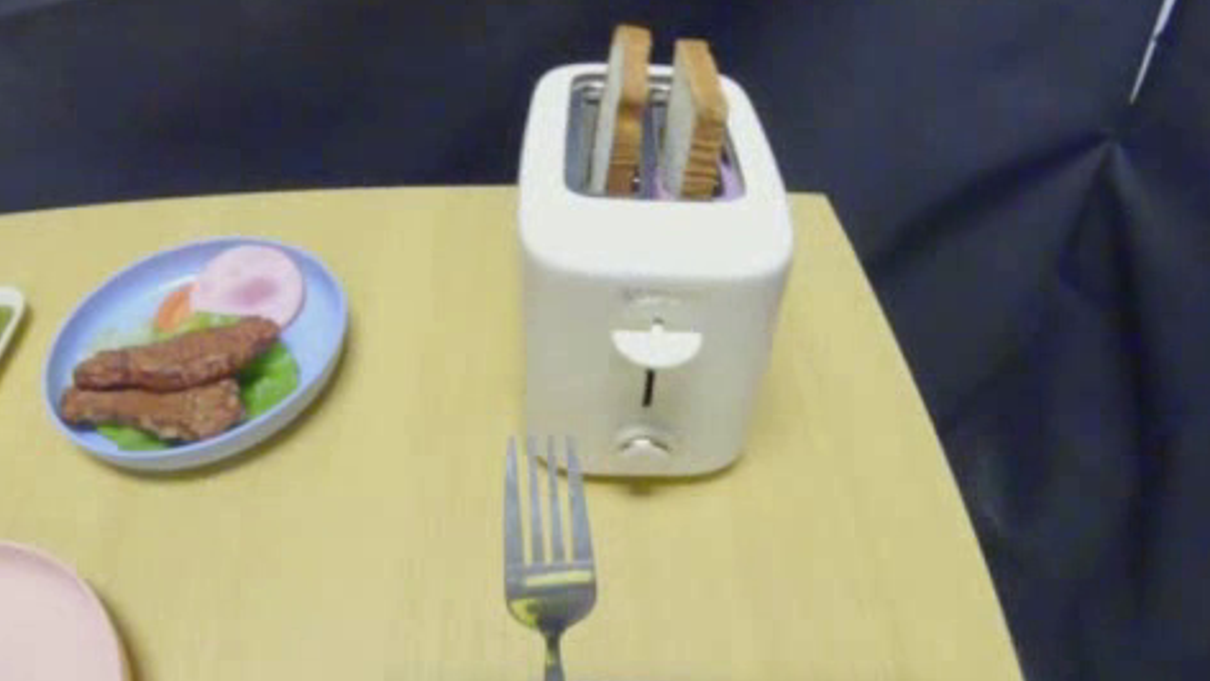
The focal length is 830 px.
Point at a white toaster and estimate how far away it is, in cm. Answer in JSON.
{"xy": [653, 270], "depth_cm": 33.8}
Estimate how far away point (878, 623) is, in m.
0.40
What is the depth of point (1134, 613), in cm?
74.8
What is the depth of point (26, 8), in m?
0.55
